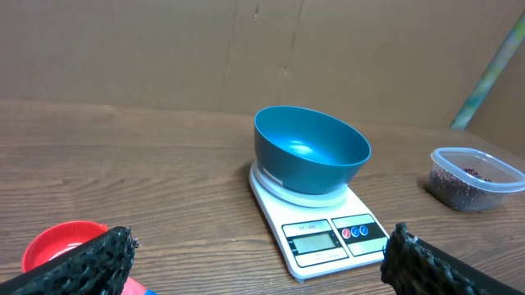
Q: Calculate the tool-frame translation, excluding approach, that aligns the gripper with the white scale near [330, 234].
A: 3.3 in right, then 6.5 in down
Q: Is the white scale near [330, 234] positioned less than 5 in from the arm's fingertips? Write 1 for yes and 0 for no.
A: 0
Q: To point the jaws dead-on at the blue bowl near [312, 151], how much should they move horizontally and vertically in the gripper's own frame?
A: 3.3 in right, then 5.1 in down
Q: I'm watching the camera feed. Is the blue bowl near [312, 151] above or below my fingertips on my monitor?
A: above
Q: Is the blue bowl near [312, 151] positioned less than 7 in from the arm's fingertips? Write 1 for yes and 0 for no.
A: 0
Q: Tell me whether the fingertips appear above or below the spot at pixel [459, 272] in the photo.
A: above
